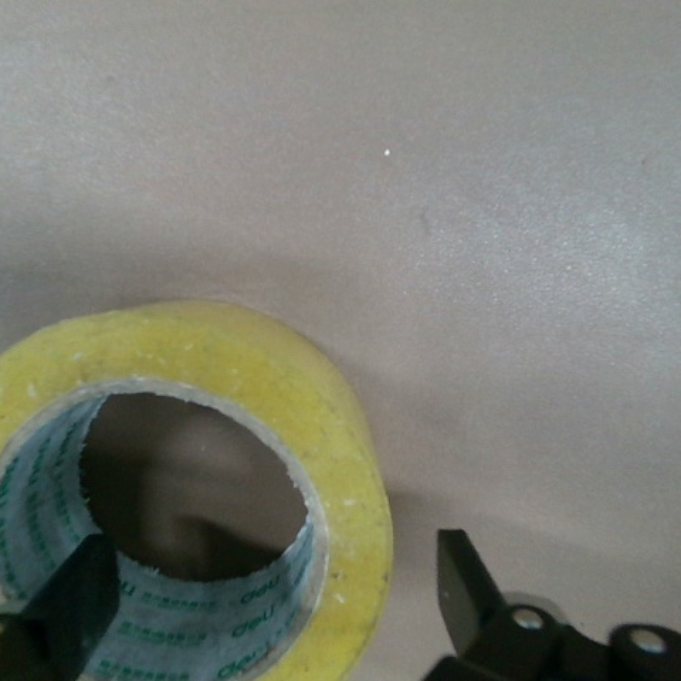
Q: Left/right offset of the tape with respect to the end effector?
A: 0.063 meters left
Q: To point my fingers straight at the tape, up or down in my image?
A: Up
